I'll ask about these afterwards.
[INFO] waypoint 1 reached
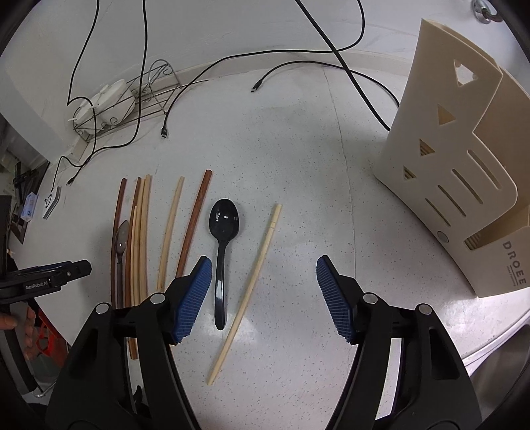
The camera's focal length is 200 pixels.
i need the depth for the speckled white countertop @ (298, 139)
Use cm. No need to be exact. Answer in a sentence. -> From the viewpoint of this photo, the speckled white countertop @ (298, 139) is 24 cm away.
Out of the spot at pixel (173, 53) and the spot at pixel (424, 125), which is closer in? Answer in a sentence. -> The nearer to the camera, of the spot at pixel (173, 53) and the spot at pixel (424, 125), is the spot at pixel (424, 125).
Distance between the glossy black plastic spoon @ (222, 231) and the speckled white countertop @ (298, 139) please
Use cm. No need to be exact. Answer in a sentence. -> The segment joining the glossy black plastic spoon @ (222, 231) and the speckled white countertop @ (298, 139) has a length of 14 cm.
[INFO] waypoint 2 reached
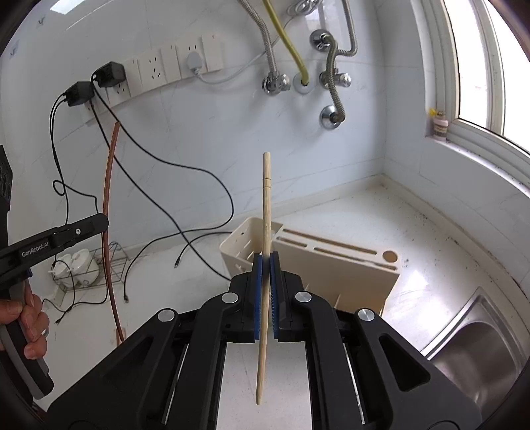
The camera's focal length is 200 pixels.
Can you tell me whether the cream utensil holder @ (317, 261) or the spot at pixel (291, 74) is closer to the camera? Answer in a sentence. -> Between the cream utensil holder @ (317, 261) and the spot at pixel (291, 74), the one more in the foreground is the cream utensil holder @ (317, 261).
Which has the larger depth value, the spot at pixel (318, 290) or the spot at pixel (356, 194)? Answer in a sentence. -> Of the spot at pixel (318, 290) and the spot at pixel (356, 194), the one farther from the camera is the spot at pixel (356, 194).
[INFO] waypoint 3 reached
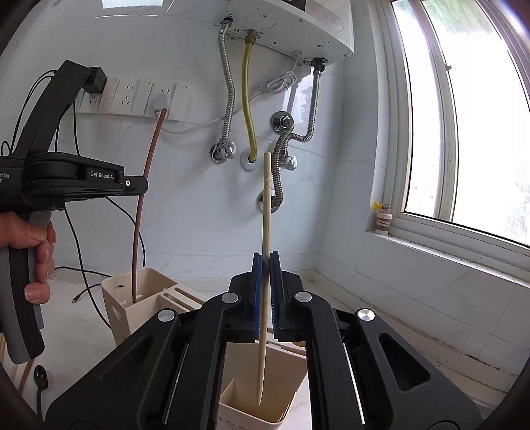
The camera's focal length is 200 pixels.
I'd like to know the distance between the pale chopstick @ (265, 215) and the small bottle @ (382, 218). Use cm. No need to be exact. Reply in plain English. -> Straight-line distance, the pale chopstick @ (265, 215) to the small bottle @ (382, 218): 46 cm.
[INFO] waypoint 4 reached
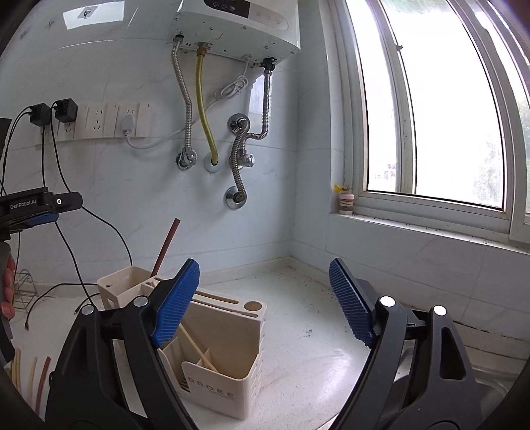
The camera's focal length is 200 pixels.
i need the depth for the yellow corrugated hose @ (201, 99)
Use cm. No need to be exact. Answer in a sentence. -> The distance between the lens and the yellow corrugated hose @ (201, 99) is 42 cm.
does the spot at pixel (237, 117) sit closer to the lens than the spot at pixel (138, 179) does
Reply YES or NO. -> NO.
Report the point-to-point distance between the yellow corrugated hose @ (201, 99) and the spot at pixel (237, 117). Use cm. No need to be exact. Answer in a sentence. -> Measured point to point, the yellow corrugated hose @ (201, 99) and the spot at pixel (237, 117) are 13 cm apart.
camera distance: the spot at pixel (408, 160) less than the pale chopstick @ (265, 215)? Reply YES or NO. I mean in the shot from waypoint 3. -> NO.
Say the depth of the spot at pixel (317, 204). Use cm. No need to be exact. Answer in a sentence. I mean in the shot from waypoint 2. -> Relative to the camera, the spot at pixel (317, 204) sits at a depth of 58 cm.
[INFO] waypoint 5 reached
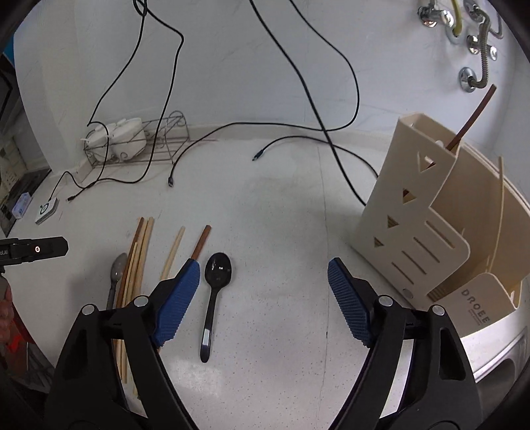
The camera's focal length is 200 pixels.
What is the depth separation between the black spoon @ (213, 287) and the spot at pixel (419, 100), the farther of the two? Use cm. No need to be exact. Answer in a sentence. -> The distance from the camera to the spot at pixel (419, 100) exceeds that to the black spoon @ (213, 287) by 8 cm.
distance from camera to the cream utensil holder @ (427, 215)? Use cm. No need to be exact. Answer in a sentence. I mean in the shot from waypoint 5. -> By my estimate, the cream utensil holder @ (427, 215) is 13 cm from the camera.
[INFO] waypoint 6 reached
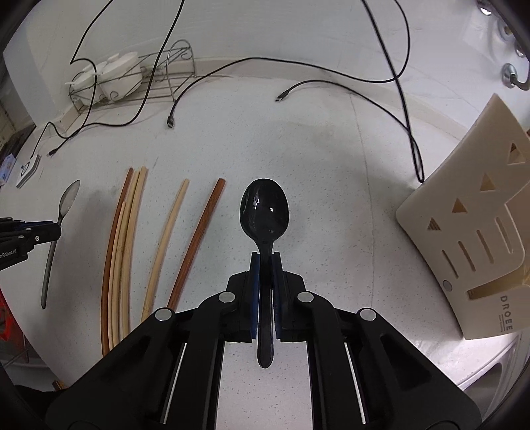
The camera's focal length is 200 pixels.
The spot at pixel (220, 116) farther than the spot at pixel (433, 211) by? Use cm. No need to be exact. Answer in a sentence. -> The front-to-back separation from the spot at pixel (433, 211) back to the spot at pixel (220, 116) is 12 cm.
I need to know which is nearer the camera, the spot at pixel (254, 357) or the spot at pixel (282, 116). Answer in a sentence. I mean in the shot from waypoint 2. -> From the camera's viewpoint, the closer of the spot at pixel (254, 357) and the spot at pixel (282, 116) is the spot at pixel (254, 357).
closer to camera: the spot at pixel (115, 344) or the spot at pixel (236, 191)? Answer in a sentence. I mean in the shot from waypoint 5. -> Comparing how far the spot at pixel (115, 344) and the spot at pixel (236, 191) are from the camera, the nearer is the spot at pixel (115, 344).
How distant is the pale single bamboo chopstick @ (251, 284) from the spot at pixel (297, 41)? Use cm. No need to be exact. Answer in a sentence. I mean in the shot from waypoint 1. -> As the crow flies, the spot at pixel (297, 41) to the pale single bamboo chopstick @ (251, 284) is 39 cm.
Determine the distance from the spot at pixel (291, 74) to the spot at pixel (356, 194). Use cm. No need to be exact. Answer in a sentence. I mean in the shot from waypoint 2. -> The 3D distance between the spot at pixel (291, 74) and the spot at pixel (356, 194) comes to 41 cm.
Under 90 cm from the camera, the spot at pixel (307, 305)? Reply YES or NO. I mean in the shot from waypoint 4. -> YES.
